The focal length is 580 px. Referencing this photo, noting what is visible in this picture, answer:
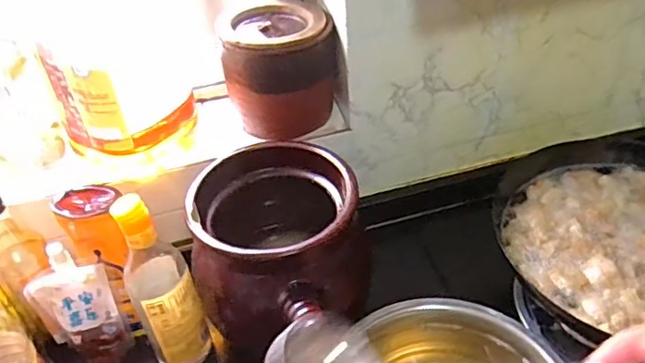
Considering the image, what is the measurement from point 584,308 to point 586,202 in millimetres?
174

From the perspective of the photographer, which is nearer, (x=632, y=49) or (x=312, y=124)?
(x=312, y=124)

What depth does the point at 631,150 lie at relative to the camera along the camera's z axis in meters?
0.784

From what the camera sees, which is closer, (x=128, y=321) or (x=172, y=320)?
(x=172, y=320)

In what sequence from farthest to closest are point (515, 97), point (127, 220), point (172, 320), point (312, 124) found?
1. point (515, 97)
2. point (312, 124)
3. point (172, 320)
4. point (127, 220)

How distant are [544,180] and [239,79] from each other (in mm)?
431

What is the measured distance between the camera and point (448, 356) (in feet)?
2.144

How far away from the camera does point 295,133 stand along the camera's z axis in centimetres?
78.6

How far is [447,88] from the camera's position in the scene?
0.816 meters

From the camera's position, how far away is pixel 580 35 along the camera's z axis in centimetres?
83.3

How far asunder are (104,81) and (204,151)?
19.3 centimetres

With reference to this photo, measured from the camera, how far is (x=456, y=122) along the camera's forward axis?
86.7 centimetres

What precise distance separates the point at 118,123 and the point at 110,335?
0.864 feet

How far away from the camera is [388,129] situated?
82.8 centimetres

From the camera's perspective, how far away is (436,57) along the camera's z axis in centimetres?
77.5

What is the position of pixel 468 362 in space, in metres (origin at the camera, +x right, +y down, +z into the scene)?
(0.165, 0.204, 0.656)

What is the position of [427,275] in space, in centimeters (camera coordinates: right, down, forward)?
(15.4, 13.8, 85.1)

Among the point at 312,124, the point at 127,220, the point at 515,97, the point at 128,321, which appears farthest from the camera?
the point at 515,97

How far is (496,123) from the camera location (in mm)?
890

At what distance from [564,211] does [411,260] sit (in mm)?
229

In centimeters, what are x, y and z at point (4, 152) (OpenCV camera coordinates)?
(-40.7, -3.7, 73.9)

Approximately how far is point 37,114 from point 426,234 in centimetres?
55.9

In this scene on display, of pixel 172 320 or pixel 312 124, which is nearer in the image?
pixel 172 320
